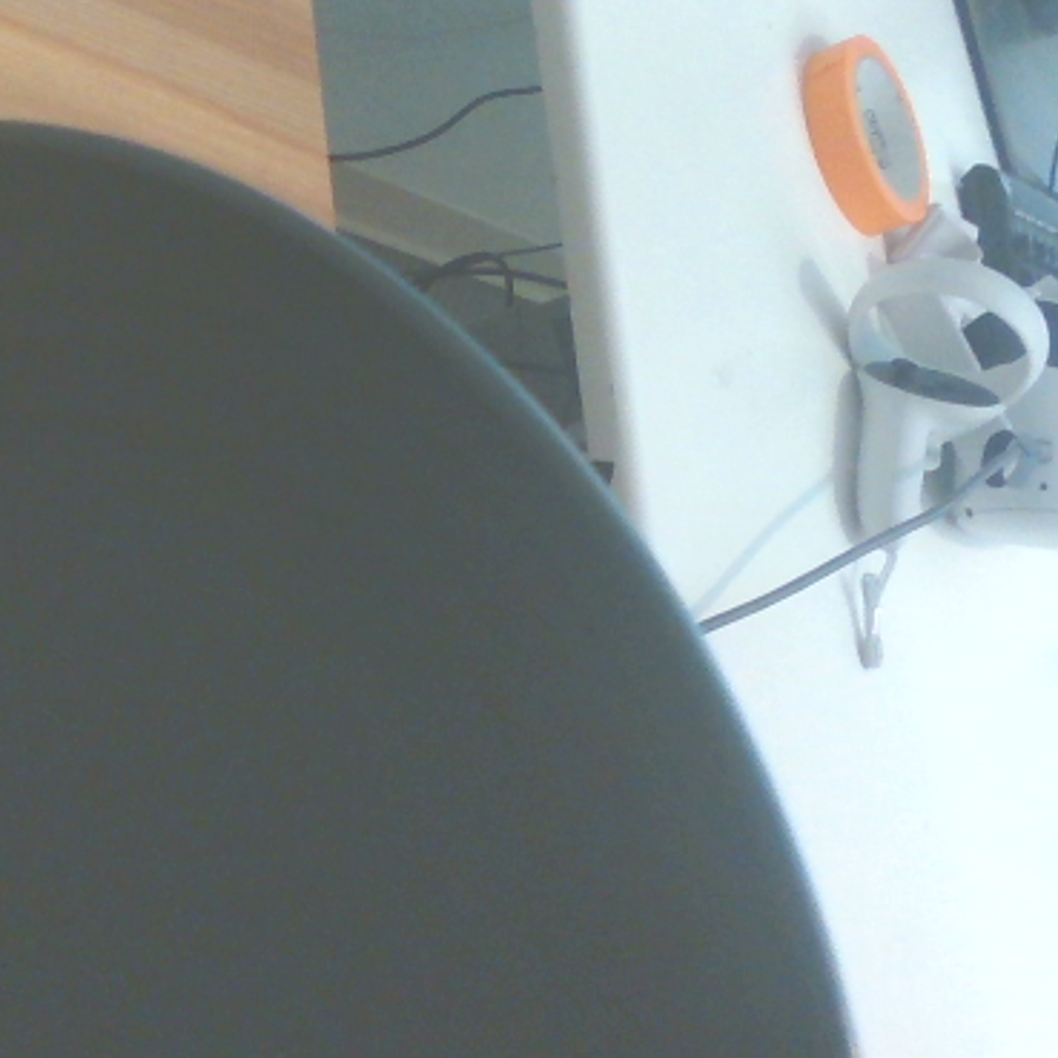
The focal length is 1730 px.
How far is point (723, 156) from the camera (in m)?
0.810
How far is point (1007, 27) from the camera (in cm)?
127.1
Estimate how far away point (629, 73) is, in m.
0.748
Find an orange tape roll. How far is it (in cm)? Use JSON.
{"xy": [858, 113], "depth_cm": 90.6}
